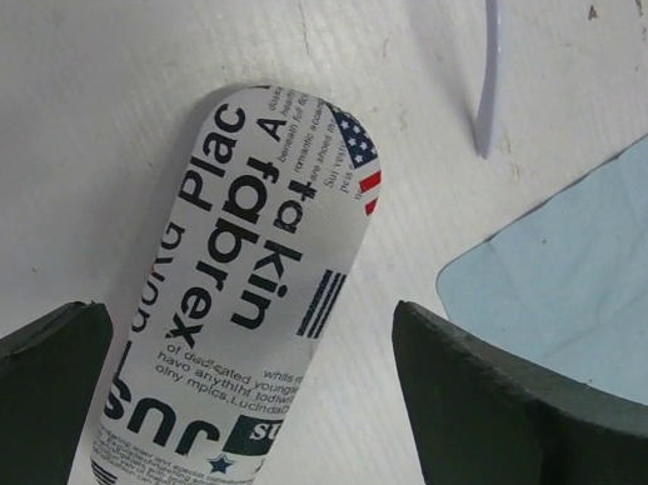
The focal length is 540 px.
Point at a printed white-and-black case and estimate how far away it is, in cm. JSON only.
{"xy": [262, 256], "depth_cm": 16.5}
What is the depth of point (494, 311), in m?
0.230
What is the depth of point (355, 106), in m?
0.191
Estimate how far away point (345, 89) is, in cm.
18.8
